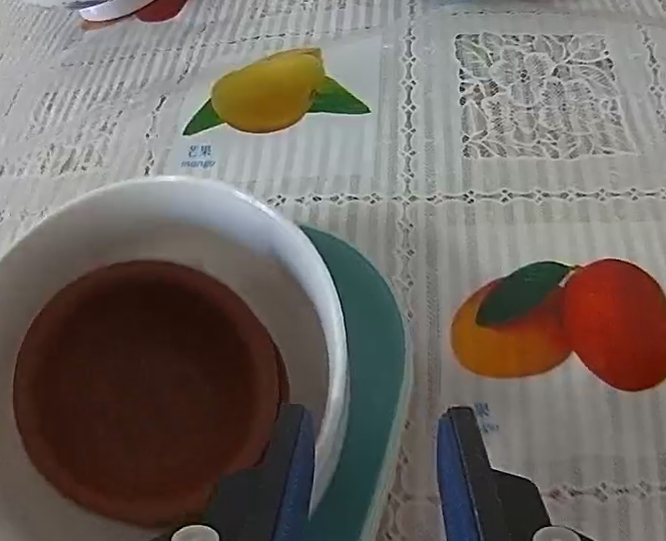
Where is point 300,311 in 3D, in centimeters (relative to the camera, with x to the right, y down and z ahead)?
(-0.8, 1.1, 16.2)

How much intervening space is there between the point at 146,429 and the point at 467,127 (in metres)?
0.19

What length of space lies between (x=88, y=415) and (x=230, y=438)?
0.127 ft

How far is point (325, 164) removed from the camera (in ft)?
0.88

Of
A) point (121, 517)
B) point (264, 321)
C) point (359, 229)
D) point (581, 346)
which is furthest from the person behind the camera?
point (359, 229)

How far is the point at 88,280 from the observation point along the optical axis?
0.16 meters

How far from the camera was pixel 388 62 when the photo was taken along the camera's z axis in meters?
0.29

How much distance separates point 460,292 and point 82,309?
133 millimetres

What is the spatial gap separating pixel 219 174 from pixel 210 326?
12.8 centimetres

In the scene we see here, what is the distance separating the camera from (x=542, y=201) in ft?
0.79

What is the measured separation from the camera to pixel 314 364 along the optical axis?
157mm

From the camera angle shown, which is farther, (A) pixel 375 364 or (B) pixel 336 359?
(A) pixel 375 364

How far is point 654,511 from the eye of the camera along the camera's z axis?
170 mm

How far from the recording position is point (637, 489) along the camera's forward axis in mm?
175

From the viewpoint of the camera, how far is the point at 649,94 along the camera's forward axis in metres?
0.26

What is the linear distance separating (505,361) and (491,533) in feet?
0.45

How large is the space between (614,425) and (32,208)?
0.28 m

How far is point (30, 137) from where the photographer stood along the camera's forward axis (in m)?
0.32

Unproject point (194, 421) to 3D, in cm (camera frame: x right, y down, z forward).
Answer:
(-3.7, 3.9, 15.6)

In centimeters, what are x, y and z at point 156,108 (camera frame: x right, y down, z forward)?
(-9.3, -8.4, 30.6)

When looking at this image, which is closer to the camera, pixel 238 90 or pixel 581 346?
pixel 581 346

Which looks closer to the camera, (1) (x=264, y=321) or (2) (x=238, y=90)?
(1) (x=264, y=321)

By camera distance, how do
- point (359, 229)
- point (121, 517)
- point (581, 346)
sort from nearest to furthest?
point (121, 517)
point (581, 346)
point (359, 229)
